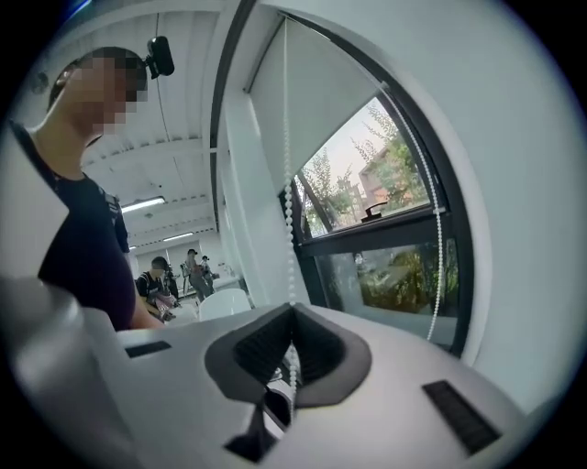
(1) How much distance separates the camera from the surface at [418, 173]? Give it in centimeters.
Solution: 39.4 centimetres.
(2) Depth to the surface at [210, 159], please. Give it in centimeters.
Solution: 179.4 centimetres.
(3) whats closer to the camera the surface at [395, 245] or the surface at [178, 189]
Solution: The surface at [395, 245].
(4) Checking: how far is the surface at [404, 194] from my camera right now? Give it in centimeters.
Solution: 47.8 centimetres.
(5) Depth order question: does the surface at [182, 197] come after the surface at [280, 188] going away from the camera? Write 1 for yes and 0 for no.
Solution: 1
